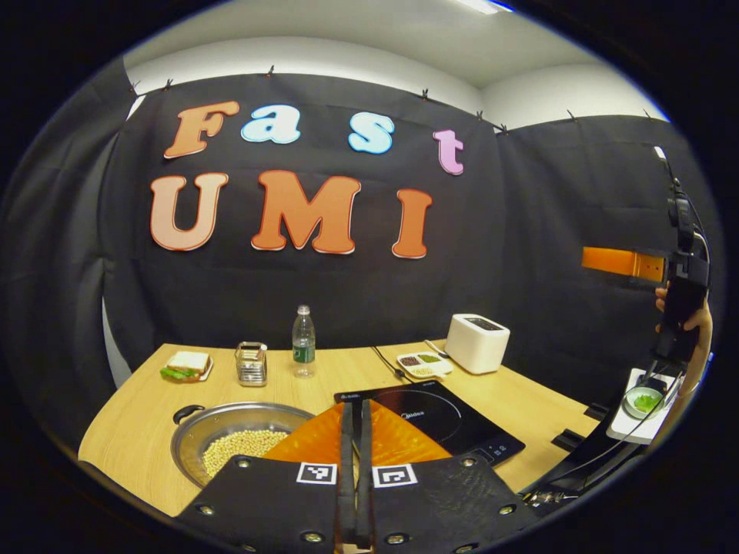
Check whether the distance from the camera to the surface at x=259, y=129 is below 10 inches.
no
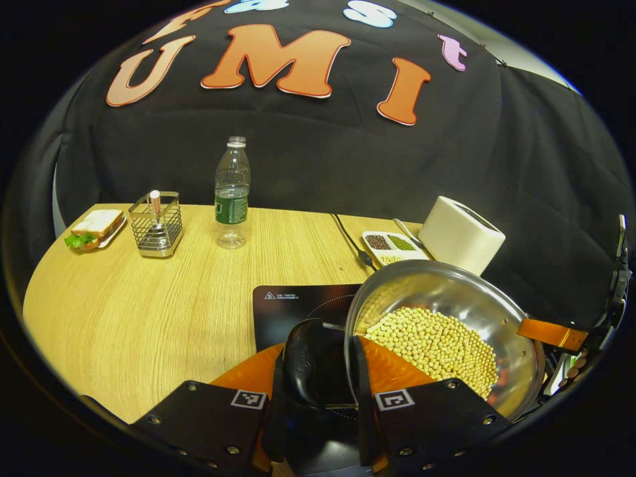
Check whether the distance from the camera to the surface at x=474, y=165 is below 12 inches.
no
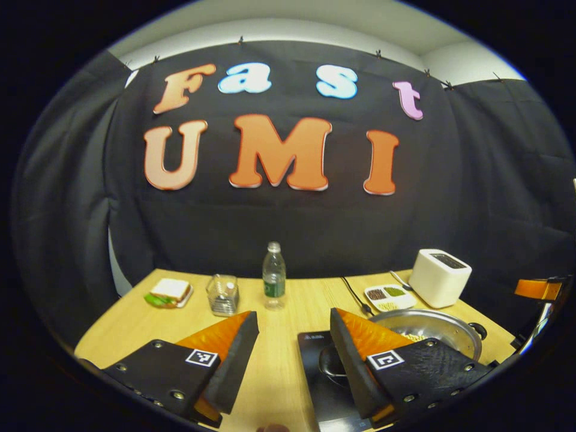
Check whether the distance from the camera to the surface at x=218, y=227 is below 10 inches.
no
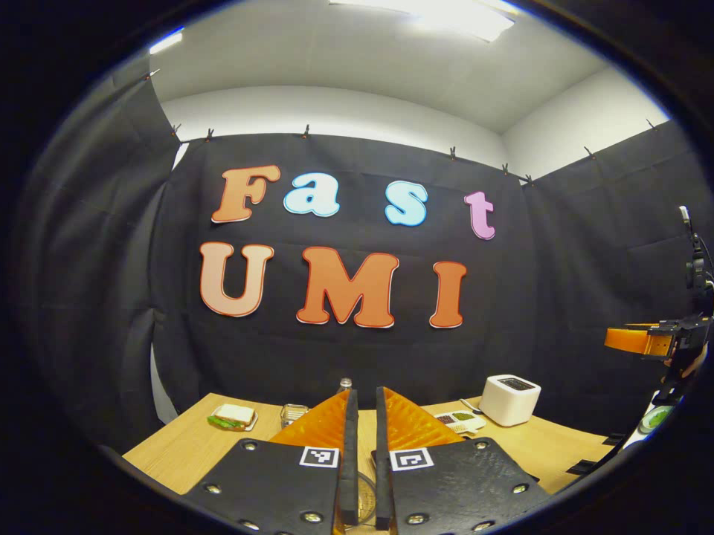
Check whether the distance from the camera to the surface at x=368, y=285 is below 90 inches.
yes
